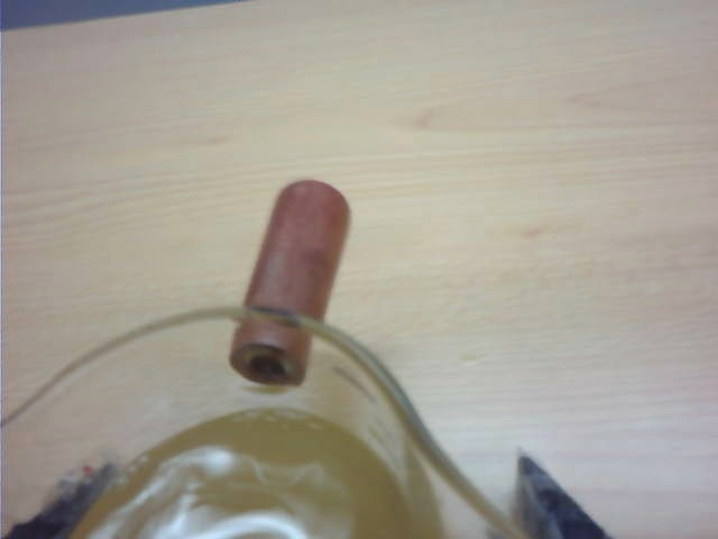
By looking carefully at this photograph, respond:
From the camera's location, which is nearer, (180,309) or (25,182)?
(180,309)

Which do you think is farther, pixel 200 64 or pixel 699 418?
pixel 200 64

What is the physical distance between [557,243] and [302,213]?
3.57 inches

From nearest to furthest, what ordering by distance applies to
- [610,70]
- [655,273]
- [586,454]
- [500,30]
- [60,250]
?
[586,454] < [655,273] < [60,250] < [610,70] < [500,30]

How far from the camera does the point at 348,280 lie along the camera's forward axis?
0.161 metres

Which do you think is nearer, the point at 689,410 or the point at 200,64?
the point at 689,410

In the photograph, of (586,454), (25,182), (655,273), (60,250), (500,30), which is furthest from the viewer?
(500,30)

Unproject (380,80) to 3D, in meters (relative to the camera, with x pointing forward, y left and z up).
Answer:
(0.260, -0.008, 0.095)

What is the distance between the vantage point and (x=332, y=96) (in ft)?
0.830

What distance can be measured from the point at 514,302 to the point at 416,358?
0.034 metres

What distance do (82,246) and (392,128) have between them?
13.2cm

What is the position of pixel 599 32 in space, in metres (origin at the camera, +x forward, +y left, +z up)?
(0.277, -0.127, 0.128)

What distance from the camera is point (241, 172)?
0.211 meters

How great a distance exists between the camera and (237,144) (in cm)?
22.8

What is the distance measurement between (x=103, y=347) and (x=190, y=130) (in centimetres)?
12.7

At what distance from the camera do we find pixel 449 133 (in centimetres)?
21.8

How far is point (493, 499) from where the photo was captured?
0.110 m

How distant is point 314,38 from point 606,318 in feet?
0.814

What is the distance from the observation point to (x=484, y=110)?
0.229 meters

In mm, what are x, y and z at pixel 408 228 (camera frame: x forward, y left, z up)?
(176, -15, 14)

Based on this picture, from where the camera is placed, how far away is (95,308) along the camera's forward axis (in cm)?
16.2

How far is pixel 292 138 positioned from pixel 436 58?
0.100 metres

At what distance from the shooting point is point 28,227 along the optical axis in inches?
7.76
